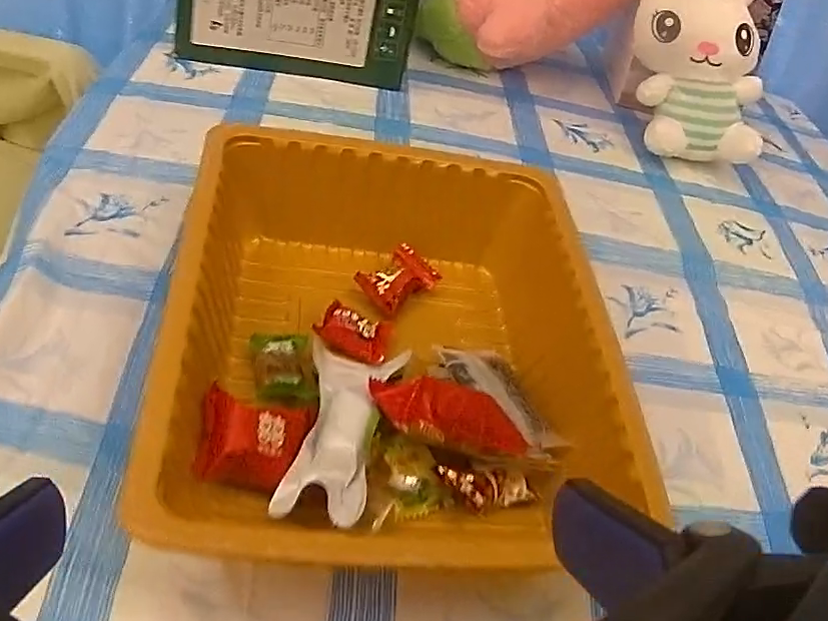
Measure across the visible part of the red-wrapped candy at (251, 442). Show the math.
Real size: about 3.6 cm
Opposite edges: (240, 486), (260, 407)
Size in pixels = sqrt((260 - 240)^2 + (486 - 407)^2) = 81 px
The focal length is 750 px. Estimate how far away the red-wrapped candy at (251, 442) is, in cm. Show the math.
Distance from the camera = focal length * real size / size in pixels = 750 * 3.6 / 81 = 33.3 cm
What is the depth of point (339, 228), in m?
0.46
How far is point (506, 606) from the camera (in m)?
0.30
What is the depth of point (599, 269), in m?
0.49
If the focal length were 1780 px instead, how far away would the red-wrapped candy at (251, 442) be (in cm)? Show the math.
Distance from the camera = focal length * real size / size in pixels = 1780 * 3.6 / 81 = 79.1 cm
